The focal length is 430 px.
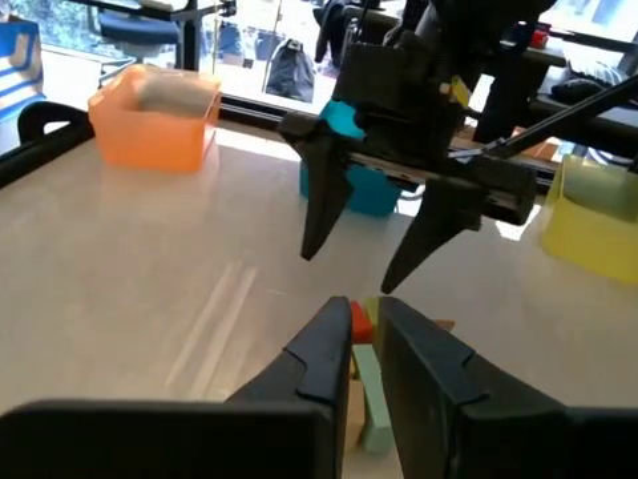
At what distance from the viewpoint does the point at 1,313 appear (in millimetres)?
294

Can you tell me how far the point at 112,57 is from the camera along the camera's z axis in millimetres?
3021

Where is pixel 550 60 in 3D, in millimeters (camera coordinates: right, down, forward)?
(426, -329, 797)

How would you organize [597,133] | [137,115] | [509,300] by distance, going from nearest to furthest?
[509,300] < [137,115] < [597,133]

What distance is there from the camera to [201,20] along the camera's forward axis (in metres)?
2.098

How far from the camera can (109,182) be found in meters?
0.455

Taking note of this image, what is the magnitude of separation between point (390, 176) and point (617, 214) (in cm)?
42.6

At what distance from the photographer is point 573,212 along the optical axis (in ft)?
1.479

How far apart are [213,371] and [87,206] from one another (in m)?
0.236

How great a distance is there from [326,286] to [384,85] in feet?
0.627

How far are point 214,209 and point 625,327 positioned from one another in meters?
0.412

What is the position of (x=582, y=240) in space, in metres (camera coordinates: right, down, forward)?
(0.280, 0.001, 0.459)

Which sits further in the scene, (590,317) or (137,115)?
(137,115)

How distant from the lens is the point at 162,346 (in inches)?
11.57

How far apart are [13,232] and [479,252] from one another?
0.449 m

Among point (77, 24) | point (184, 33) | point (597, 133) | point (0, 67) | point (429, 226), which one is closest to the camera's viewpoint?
point (429, 226)

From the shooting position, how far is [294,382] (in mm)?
64

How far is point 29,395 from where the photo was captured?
0.816 feet

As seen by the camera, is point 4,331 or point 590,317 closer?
point 4,331

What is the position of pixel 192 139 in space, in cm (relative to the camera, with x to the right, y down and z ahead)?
(-14.1, -11.1, 47.5)

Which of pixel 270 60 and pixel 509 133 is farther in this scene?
pixel 270 60

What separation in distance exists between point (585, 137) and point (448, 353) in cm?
85.1

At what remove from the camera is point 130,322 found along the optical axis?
0.307m
